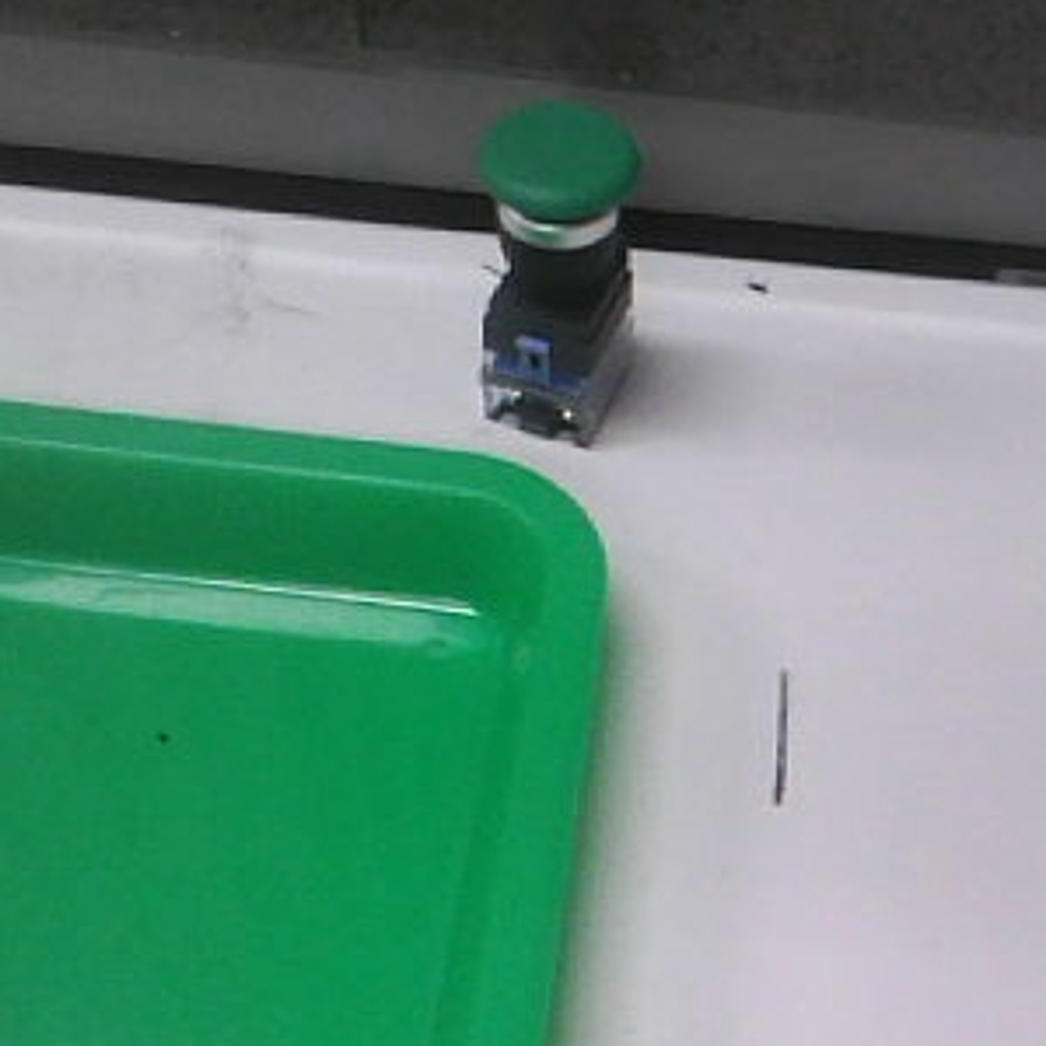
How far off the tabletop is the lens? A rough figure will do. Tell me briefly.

It's 12in up.

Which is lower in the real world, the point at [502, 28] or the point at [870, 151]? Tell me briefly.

It's the point at [870, 151].

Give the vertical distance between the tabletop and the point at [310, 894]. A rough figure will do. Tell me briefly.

It's 0in up.

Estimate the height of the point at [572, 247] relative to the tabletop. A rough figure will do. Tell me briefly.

Its height is 2in.

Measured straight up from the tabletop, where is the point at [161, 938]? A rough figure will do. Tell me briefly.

It's 0in up.

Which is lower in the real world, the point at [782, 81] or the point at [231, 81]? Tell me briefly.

It's the point at [231, 81].

